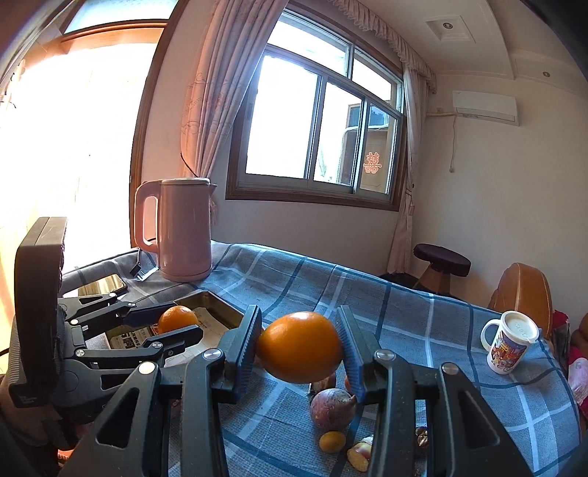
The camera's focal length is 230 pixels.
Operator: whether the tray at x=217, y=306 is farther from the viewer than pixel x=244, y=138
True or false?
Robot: false
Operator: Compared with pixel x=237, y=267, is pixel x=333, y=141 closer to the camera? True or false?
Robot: false
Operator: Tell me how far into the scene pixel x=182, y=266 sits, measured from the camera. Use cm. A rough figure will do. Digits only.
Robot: 47
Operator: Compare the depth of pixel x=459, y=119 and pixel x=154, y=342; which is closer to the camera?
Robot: pixel x=154, y=342
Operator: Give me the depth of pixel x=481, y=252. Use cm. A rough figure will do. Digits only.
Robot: 175
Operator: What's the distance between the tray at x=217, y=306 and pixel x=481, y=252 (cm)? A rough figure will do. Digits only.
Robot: 247
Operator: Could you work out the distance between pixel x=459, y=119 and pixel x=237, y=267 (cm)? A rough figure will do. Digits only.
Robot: 273
